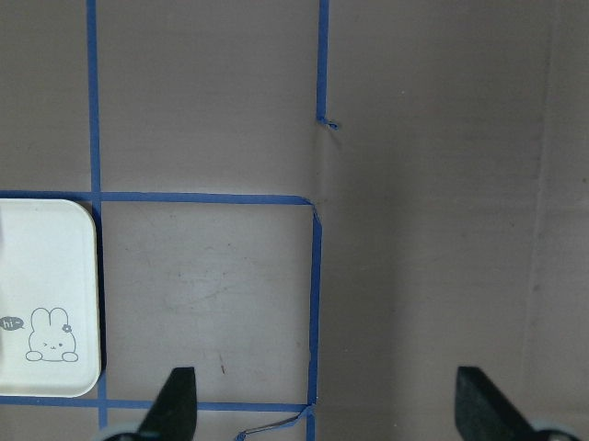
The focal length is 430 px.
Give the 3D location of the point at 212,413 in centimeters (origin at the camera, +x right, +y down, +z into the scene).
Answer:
(-9.7, 22.1, 49.1)

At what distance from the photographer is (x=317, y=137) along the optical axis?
454mm

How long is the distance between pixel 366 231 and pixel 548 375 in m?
0.27

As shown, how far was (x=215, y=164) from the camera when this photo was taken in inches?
18.02

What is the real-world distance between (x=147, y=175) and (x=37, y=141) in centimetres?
12.3

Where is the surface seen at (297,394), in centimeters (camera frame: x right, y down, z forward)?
(0.1, 19.7, 48.8)

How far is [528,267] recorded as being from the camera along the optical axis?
1.546 feet

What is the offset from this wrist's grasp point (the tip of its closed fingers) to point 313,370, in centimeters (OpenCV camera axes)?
(0.6, 11.1, 32.4)

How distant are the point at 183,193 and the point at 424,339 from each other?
31.3cm

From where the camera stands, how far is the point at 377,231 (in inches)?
18.36

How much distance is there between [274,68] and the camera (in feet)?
1.46

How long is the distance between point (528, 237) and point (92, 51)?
50.6 cm

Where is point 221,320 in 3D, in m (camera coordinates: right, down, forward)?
(-0.084, 0.110, 0.478)

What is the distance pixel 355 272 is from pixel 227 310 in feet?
0.49

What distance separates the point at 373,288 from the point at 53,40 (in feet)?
1.41

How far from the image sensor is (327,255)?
1.540 ft

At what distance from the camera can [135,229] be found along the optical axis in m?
0.47

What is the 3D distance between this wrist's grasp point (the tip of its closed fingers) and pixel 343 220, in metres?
0.31

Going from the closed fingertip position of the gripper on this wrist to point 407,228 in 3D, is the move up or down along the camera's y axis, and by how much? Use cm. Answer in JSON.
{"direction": "up", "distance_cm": 5.1}

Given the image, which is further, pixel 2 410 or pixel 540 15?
pixel 2 410

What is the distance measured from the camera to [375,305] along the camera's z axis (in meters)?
0.48

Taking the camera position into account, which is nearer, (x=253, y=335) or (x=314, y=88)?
(x=314, y=88)

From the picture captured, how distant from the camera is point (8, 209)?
461 mm

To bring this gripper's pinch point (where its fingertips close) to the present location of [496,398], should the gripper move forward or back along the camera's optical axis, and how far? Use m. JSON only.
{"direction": "back", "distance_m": 0.037}
